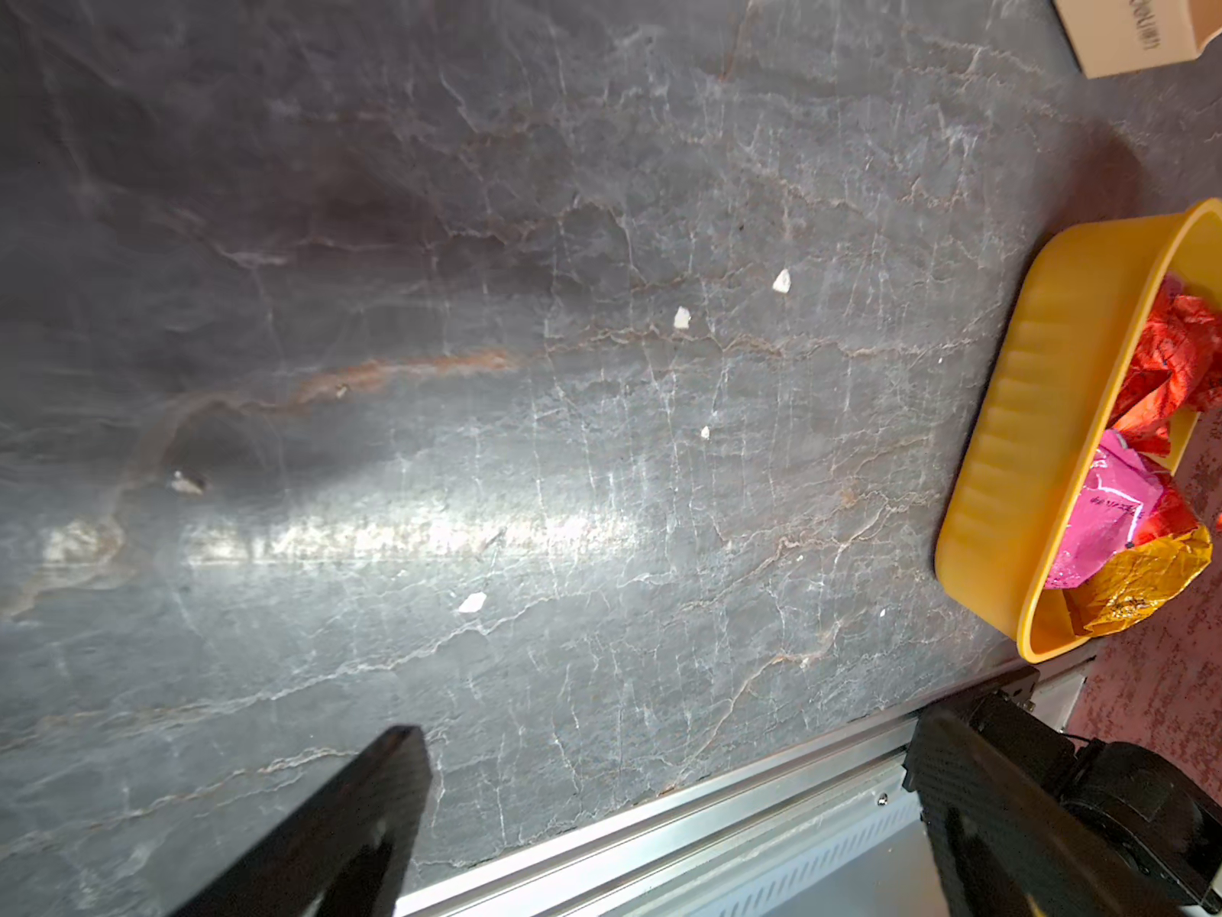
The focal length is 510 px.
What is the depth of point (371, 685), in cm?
16.1
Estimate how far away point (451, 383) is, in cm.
14.8
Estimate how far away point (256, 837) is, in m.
0.155
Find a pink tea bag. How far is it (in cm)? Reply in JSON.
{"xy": [1118, 498], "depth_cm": 26.4}
